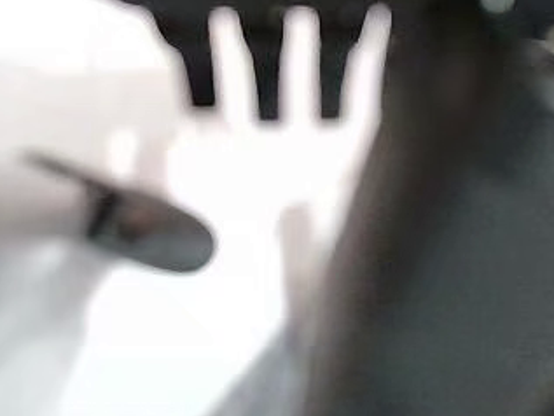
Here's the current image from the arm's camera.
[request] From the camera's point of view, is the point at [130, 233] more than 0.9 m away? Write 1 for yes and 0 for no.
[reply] 0
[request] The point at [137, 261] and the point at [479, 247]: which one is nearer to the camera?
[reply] The point at [479, 247]
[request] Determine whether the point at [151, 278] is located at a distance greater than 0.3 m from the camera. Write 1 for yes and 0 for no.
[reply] 1
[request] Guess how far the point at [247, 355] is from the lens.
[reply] About 0.510 m
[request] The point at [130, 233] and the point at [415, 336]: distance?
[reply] About 0.421 m
